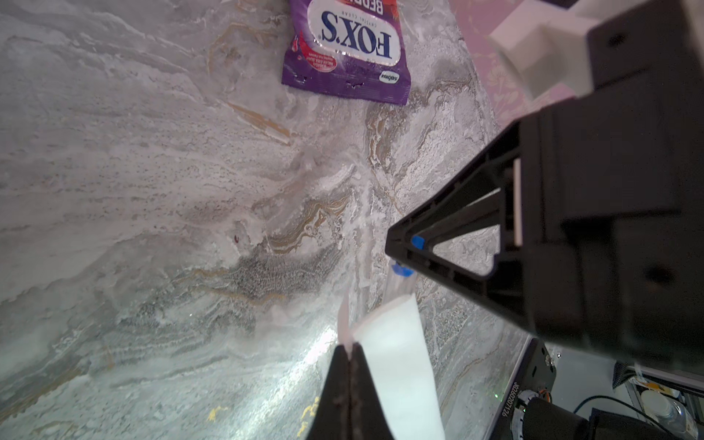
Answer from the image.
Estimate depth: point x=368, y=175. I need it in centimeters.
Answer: Approximately 24.2 cm
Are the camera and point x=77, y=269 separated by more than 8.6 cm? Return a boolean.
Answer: True
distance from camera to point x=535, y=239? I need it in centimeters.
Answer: Approximately 6.5 cm
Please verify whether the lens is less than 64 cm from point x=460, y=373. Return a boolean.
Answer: True
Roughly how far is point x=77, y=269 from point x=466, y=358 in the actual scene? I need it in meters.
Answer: Approximately 0.349 m
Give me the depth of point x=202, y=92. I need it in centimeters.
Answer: Approximately 17.6 cm
